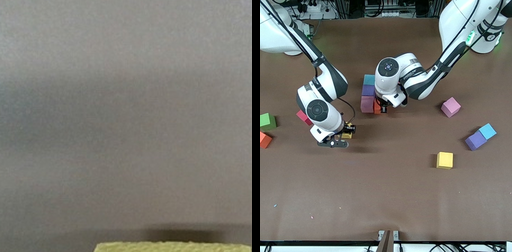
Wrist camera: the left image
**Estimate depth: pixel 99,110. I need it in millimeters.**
around 184 mm

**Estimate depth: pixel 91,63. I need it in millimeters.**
around 181 mm

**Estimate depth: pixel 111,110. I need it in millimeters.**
around 183 mm

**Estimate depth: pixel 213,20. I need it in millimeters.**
around 170 mm

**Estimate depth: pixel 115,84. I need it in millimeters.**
around 181 mm

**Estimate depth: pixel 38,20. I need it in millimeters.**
around 183 mm

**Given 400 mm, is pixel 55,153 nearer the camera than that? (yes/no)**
yes

